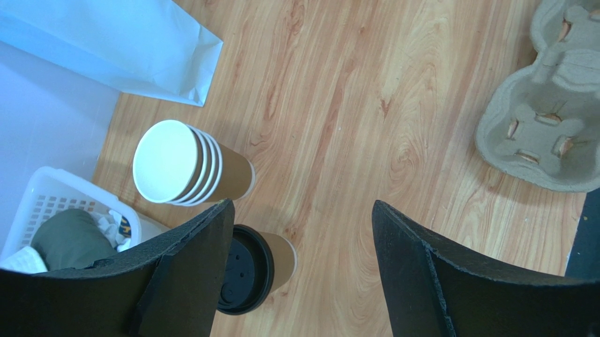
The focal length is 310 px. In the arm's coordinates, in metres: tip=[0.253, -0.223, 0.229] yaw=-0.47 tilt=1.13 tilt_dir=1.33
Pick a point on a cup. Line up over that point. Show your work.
Cup: pixel (263, 256)
Going straight down, the gripper lands at: (387, 224)
Gap right in the picture ~ -0.102 m
Gap up in the picture ~ -0.034 m
Picture right, in the arm's axes = (cos(yaw), sin(yaw)) = (cos(-0.47), sin(-0.47)) = (0.892, -0.453)
Picture up, in the arm's axes = (-sin(yaw), cos(yaw)) = (0.453, 0.892)
Move = gap right * picture right + gap up * picture up = -0.102 * (0.892, -0.453) + (-0.034) * (0.453, 0.892) = (-0.106, 0.016) m
Goal = tip + move = (0.253, -0.223) + (-0.106, 0.016) = (0.147, -0.207) m
Distance to move = sqrt((-0.106)**2 + 0.016**2) = 0.107 m
Lined up before the move (within 0.02 m)? 0.107 >= 0.02, so no
